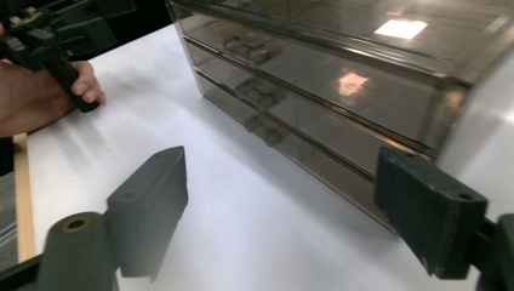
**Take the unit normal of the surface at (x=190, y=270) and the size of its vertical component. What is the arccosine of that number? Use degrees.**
0

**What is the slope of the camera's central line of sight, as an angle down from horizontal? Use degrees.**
45

